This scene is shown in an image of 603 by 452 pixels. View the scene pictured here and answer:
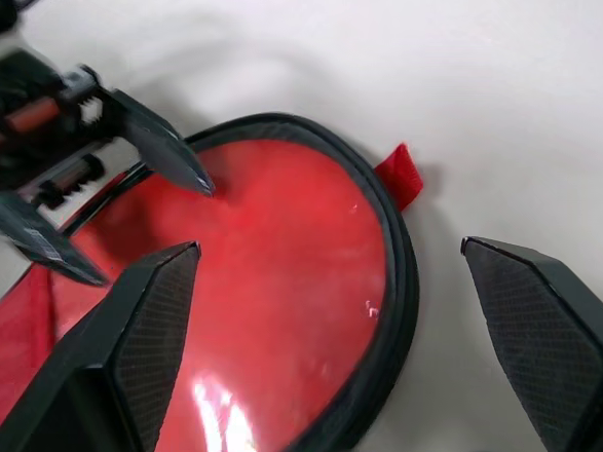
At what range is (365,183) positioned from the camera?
15.7cm

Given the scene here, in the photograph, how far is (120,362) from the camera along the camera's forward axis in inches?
2.36

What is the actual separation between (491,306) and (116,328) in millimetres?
78

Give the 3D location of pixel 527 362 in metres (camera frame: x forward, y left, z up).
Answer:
(0.078, -0.043, -0.026)

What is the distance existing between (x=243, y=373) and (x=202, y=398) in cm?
1.8

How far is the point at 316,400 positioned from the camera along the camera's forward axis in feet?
0.441

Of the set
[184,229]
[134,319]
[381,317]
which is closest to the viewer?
[134,319]

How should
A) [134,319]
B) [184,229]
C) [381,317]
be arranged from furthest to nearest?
[184,229]
[381,317]
[134,319]

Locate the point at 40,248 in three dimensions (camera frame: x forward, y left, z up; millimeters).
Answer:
(146, 96, -8)

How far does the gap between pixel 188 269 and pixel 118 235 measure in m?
0.122

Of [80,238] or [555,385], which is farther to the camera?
[80,238]

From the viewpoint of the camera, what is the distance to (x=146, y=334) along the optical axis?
0.226ft

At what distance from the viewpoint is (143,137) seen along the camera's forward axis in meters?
0.185

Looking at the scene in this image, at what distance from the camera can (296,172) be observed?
0.177 m

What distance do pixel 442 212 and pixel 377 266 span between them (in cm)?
4.1

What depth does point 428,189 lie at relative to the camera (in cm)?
16.9

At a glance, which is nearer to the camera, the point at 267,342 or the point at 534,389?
the point at 534,389

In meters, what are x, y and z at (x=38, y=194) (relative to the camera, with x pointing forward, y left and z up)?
(0.172, 0.115, 0.014)

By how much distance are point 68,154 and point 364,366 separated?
0.509 feet

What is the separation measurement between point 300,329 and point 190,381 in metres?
0.048

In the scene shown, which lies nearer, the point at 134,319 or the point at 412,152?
the point at 134,319

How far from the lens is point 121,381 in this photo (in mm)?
60

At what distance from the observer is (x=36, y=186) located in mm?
170
